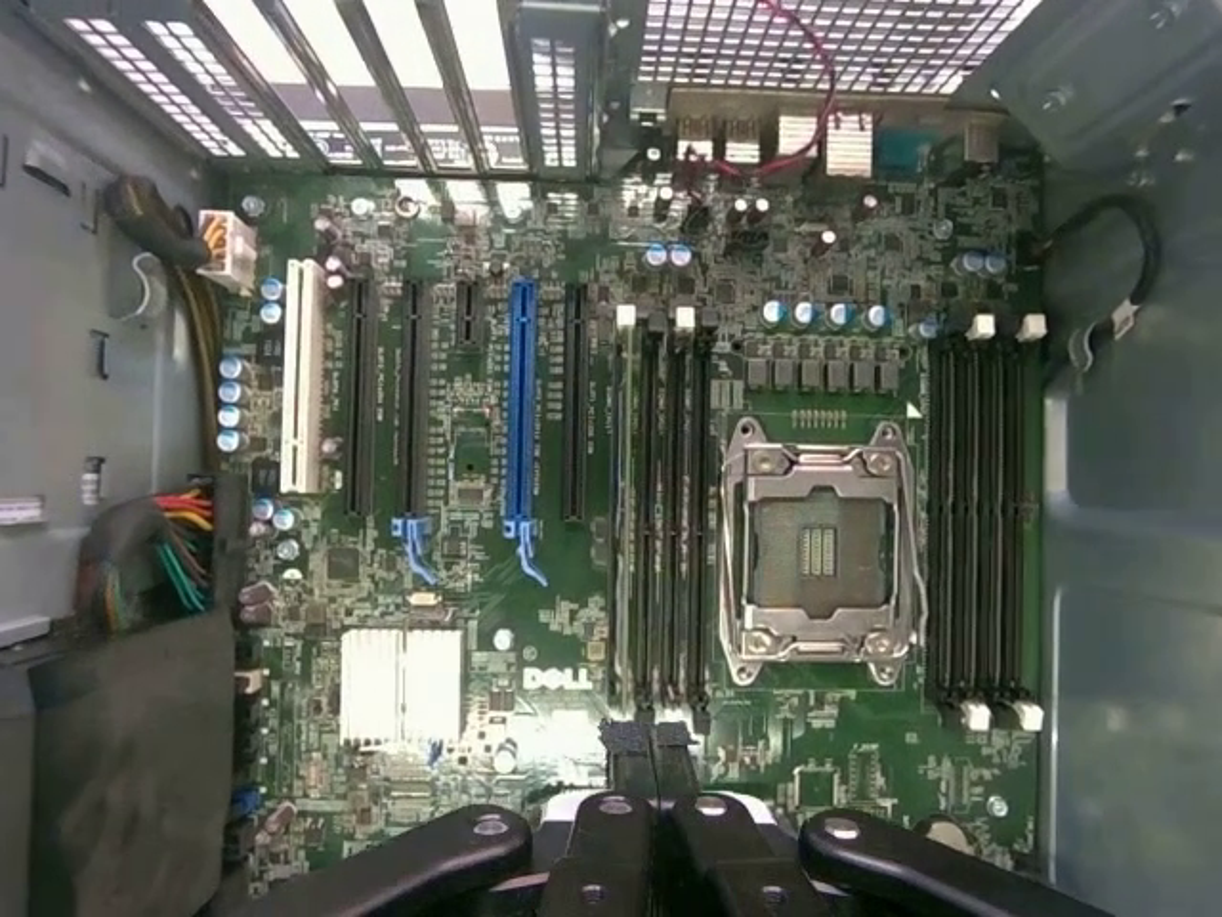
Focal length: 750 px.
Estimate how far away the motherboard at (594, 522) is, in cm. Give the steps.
Physical size ≈ 30.4 cm
Endpoints: (252, 534), (1037, 508)
Size in the image = sqrt((1037 - 252)^2 + (534 - 508)^2) = 785 px
Depth = focal length * physical size / size in the image = 750 * 30.4 / 785 = 29.0 cm
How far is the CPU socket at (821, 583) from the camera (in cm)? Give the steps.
Physical size ≈ 8.4 cm
Endpoints: (821, 446), (821, 661)
Size in the image = 661 - 446 = 215 px
Depth = focal length * physical size / size in the image = 750 * 8.4 / 215 = 29.3 cm
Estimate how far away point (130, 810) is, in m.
0.20
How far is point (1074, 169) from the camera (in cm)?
26.0
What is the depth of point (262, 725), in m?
0.29
